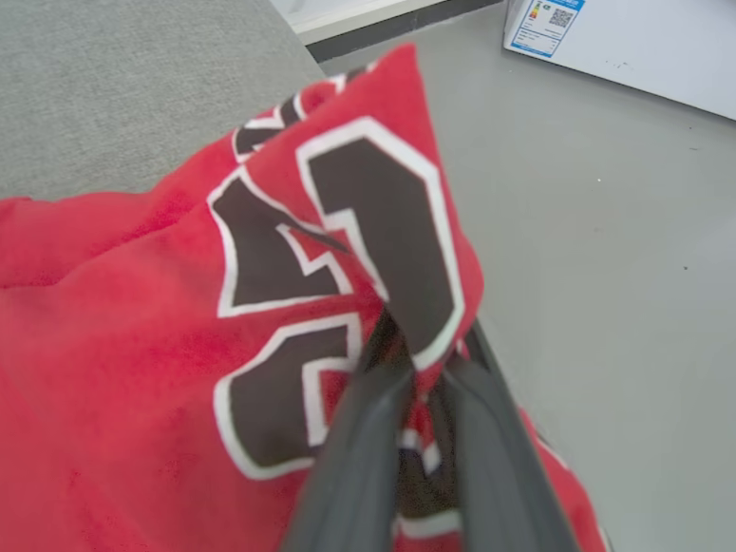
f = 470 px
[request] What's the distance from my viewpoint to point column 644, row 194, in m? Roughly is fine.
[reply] 0.58 m
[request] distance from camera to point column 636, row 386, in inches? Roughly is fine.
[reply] 19 in
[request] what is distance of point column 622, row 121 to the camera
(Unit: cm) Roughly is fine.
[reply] 62 cm
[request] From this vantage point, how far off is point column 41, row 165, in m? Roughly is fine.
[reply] 0.20 m
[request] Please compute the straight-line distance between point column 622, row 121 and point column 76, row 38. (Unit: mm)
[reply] 648 mm
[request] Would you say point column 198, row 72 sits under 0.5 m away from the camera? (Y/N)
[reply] Y
